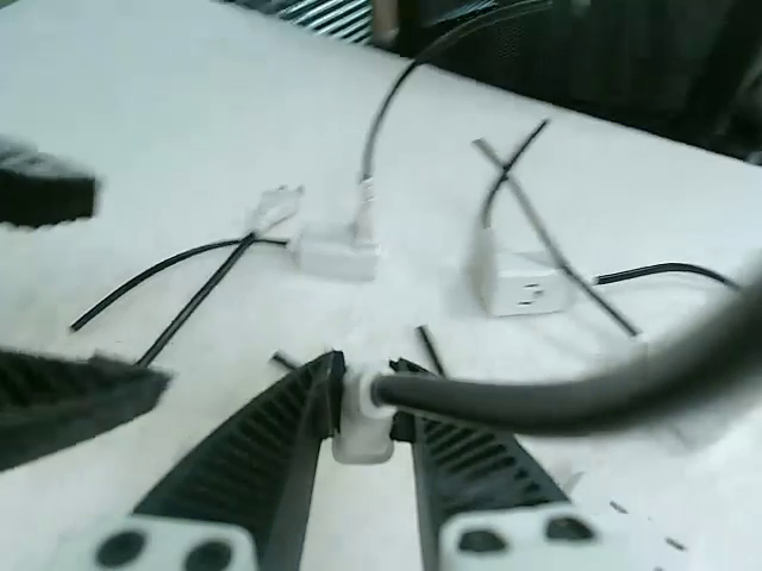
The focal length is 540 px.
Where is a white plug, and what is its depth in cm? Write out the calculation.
Location: (279, 202)
Endpoints: (250, 220), (302, 190)
Size in the image = √((302 − 250)² + (220 − 190)²) = 60 px
Physical size ≈ 4.1 cm
Distance from the camera = focal length × physical size / size in the image = 540 × 4.1 / 60 = 36.9 cm
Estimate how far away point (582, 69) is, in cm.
51.7
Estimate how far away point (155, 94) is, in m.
0.444
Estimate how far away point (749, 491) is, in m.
0.223
